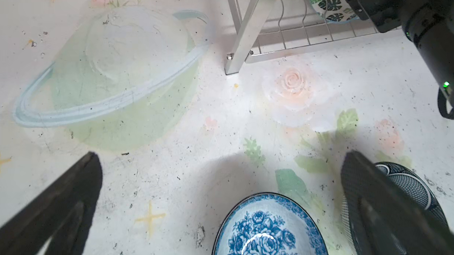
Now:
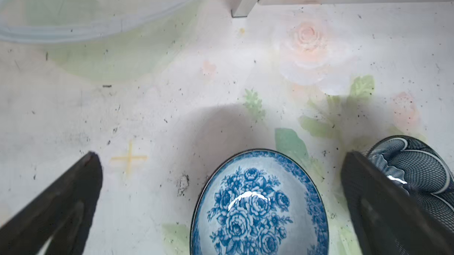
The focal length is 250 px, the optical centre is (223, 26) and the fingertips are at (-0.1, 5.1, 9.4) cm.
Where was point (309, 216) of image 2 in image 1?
[312, 249]
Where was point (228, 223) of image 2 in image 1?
out of view
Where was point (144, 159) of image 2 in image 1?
[163, 217]
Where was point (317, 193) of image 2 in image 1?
[315, 226]
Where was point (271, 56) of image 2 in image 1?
[264, 104]
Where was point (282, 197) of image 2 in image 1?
[288, 234]
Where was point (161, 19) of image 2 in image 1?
[166, 86]
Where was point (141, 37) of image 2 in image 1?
[150, 105]
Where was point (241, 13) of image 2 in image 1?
[233, 70]
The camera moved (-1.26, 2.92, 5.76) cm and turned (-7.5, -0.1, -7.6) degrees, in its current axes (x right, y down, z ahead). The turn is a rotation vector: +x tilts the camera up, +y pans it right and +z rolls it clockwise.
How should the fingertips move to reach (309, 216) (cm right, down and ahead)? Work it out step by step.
Same point in image 1: (312, 249)
Lens distortion: small, but non-square pixels can throw off triangulation
Depth ≈ 22.9 cm
Right of the camera ≈ 7.9 cm
Down from the camera ≈ 16.4 cm
From the fingertips = (right, down, depth) - fingertips = (7.9, 16.4, 22.9) - (-0.1, 5.1, 9.4) = (8.0, 11.3, 13.5) cm
Between the fingers? no
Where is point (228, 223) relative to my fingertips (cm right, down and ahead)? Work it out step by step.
Same point in image 1: out of view, so can't triangulate
Depth ≈ 24.3 cm
Right of the camera ≈ 0.5 cm
Down from the camera ≈ 18.0 cm
From the fingertips = (right, down, depth) - fingertips = (0.5, 18.0, 24.3) - (-0.1, 5.1, 9.4) = (0.6, 12.9, 14.9) cm
Between the fingers? no
